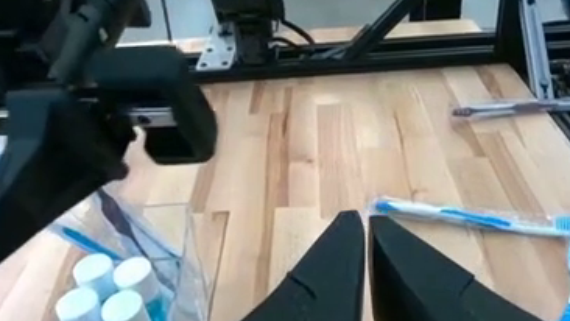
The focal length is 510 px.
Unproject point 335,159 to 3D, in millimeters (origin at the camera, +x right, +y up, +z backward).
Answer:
(55, 1, -544)

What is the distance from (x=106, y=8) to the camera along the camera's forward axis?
0.908 feet

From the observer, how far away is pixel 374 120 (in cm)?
60.1

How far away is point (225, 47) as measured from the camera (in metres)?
0.748

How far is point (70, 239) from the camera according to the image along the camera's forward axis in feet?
1.115

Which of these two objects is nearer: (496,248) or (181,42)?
(496,248)

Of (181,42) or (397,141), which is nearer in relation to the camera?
(397,141)

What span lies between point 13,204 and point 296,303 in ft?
0.572

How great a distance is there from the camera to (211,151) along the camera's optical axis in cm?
23.9

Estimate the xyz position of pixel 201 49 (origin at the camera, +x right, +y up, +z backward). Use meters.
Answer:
(-0.128, 0.174, -0.793)

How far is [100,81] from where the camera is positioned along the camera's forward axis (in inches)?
8.01

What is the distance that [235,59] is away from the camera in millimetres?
724

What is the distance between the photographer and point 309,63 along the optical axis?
708 millimetres

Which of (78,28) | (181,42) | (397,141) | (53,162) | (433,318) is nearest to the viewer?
(433,318)

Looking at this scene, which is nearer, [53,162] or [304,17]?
[53,162]

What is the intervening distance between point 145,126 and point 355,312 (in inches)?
7.53

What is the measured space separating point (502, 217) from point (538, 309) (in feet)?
0.320

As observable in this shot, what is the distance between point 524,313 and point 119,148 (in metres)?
0.208

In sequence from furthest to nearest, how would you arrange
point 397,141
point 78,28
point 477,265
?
point 397,141
point 477,265
point 78,28

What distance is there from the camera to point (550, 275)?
38.5cm

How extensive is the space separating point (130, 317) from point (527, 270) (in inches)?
11.75

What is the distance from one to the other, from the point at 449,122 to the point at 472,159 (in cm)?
7.8

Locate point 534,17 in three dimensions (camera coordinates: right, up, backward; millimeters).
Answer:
(324, 185, -626)
